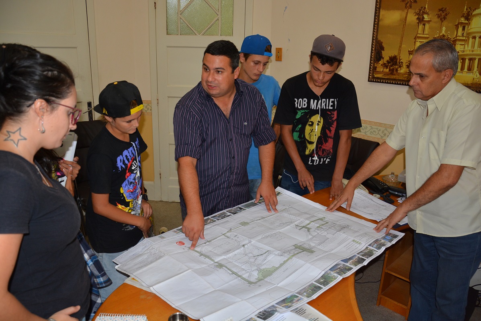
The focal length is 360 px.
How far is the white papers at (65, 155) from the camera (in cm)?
180.4
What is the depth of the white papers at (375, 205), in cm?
208.4
